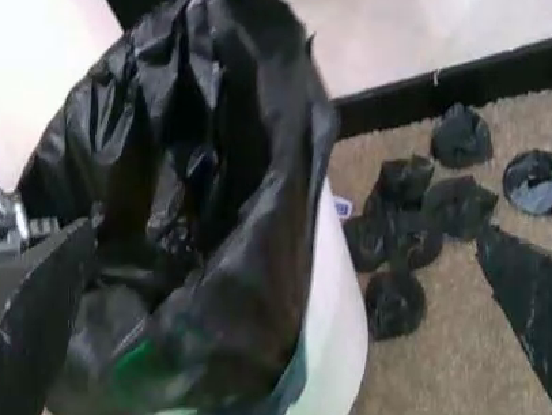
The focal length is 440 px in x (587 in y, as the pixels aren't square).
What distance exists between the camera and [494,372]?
0.425m

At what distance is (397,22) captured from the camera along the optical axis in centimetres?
52.5

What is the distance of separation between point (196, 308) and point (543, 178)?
1.377 ft

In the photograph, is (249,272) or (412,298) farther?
(412,298)

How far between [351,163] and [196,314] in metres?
0.433

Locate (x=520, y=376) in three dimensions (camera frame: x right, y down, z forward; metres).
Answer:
(0.219, 0.114, 0.416)

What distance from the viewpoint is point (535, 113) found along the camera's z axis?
0.532 meters

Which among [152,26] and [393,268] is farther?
[393,268]

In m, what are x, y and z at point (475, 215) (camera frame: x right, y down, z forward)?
(0.214, 0.007, 0.501)

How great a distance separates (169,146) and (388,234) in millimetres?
274

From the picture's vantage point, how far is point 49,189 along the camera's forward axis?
0.385m

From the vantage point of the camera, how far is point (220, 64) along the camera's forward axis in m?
0.351

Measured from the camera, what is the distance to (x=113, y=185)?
1.252ft

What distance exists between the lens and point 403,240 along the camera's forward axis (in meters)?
0.525

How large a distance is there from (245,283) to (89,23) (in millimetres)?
473

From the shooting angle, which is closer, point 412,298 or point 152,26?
point 152,26

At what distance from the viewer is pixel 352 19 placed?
530mm
